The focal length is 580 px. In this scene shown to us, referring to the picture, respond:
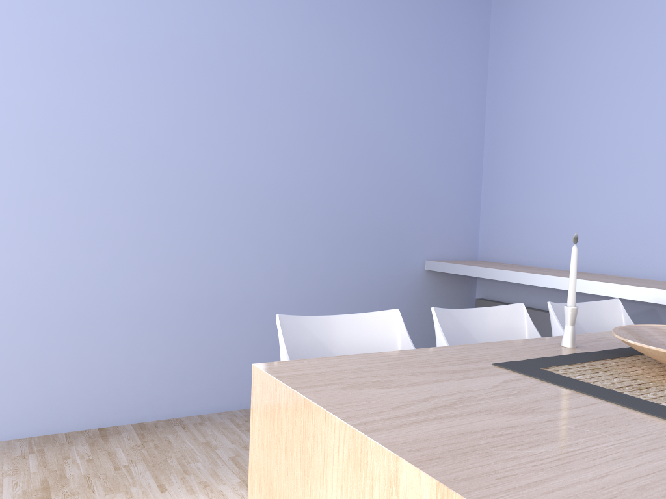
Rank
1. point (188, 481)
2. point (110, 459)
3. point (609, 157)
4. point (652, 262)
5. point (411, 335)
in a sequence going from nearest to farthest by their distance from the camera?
point (188, 481), point (110, 459), point (652, 262), point (609, 157), point (411, 335)

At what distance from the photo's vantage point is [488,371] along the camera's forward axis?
1.41m

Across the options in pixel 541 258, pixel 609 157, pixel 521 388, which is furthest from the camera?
pixel 541 258

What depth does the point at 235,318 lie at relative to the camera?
3167mm

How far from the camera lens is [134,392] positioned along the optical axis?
2926 millimetres

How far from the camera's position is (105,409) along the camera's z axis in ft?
9.39

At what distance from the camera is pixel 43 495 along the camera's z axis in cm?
216

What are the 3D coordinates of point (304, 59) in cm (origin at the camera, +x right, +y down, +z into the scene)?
(-16, -108, 327)

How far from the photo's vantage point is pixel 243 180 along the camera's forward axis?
10.3 feet

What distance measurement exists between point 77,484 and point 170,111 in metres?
1.76

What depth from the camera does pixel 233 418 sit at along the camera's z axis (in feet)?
10.1

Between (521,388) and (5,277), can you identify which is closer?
(521,388)

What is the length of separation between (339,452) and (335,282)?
2.45 m

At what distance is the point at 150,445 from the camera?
8.75 feet

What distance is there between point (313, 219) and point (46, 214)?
1.40 meters

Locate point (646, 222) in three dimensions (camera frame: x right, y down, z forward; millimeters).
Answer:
(1611, -139, 2960)

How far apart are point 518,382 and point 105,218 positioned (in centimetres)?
218

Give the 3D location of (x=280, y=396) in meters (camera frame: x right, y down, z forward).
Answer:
(-0.11, 0.32, 1.25)

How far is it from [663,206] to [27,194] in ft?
10.0

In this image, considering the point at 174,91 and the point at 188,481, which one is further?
the point at 174,91

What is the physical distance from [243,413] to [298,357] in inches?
62.7

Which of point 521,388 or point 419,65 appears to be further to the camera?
point 419,65

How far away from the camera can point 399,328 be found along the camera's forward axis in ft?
6.13
